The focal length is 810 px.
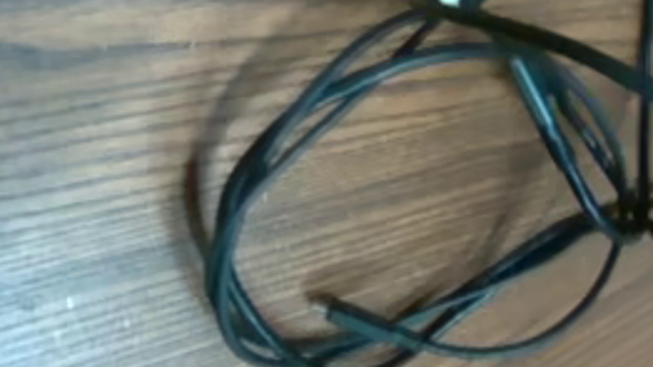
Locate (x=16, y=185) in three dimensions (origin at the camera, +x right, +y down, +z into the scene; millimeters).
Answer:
(-80, 1, 216)

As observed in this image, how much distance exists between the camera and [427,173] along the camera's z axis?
0.29 metres

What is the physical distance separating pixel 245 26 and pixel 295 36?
0.054 feet

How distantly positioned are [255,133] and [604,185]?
175 millimetres

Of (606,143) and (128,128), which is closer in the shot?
(128,128)

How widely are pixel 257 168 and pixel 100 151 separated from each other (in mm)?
48

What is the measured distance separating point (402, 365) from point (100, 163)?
0.15 m

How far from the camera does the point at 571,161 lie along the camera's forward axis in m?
0.32

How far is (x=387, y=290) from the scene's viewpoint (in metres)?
0.30

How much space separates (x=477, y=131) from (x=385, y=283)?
6.5 cm

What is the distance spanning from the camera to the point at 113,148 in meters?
0.23

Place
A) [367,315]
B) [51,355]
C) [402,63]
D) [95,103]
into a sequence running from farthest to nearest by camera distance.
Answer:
[367,315], [402,63], [51,355], [95,103]

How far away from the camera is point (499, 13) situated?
27.8 centimetres

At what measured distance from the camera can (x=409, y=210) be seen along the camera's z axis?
0.29 metres

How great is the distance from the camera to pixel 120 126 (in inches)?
8.83

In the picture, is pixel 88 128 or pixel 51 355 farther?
pixel 51 355

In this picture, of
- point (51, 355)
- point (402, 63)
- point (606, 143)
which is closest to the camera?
point (51, 355)

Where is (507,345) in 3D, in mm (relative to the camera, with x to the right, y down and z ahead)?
(80, 72, 353)

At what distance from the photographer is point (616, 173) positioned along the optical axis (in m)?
0.34

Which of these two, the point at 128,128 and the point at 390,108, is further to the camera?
the point at 390,108

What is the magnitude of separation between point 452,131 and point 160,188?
0.350 ft

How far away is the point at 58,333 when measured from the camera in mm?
239

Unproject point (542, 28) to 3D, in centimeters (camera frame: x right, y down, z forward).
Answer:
(7.8, -5.5, 28.6)
